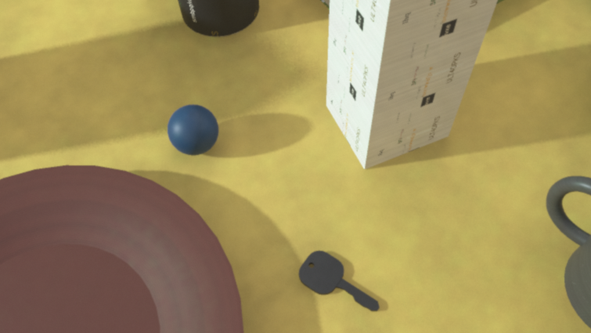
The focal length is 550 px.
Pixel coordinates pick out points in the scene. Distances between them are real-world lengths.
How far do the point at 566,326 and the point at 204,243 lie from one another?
24.5 centimetres

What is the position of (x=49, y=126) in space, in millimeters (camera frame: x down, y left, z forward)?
(-34, 208, 463)

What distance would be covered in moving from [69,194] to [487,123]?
0.331 metres

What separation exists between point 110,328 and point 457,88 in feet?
0.946

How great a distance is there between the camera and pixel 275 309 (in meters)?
0.376

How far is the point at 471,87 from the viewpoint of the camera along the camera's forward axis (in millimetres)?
472

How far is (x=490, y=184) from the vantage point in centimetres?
42.3

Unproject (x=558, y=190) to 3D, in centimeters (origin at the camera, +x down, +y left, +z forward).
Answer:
(1.5, -16.6, 35.6)

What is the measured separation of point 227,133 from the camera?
0.454 metres

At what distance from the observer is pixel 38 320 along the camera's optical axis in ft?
1.217

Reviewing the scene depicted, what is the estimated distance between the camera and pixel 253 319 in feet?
1.222

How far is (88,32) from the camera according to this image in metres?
0.520

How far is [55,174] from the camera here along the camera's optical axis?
413mm

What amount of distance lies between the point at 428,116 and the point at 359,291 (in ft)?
0.445

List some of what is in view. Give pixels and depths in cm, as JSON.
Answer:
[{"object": "ball", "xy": [192, 129], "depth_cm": 41.3}, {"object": "key", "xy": [331, 278], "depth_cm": 38.3}]
